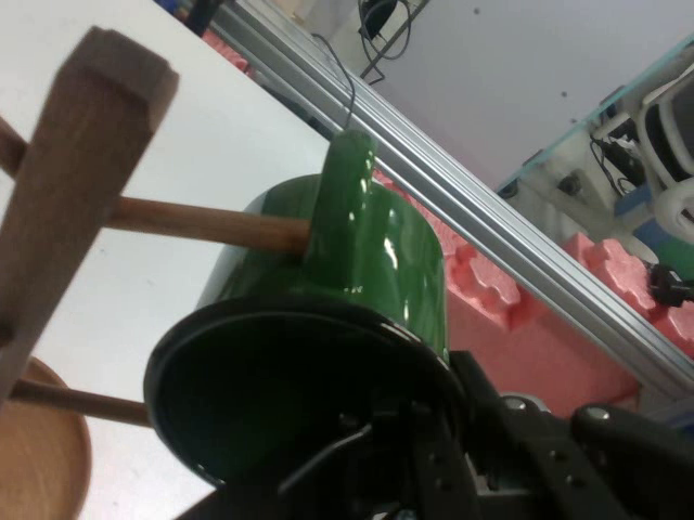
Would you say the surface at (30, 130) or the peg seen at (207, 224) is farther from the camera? the surface at (30, 130)
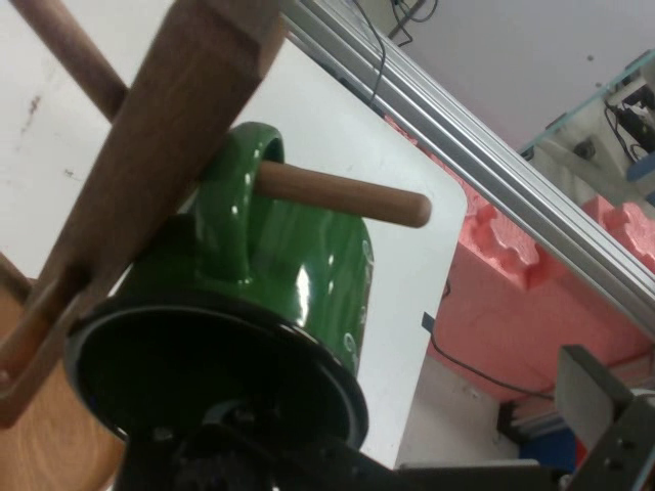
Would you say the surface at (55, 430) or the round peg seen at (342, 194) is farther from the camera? the surface at (55, 430)
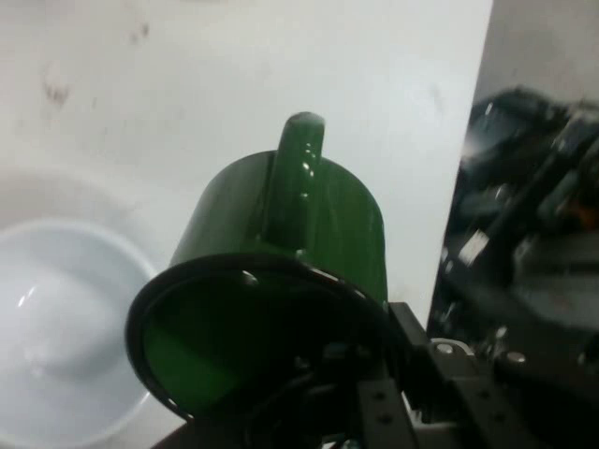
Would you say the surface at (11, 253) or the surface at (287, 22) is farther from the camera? the surface at (287, 22)
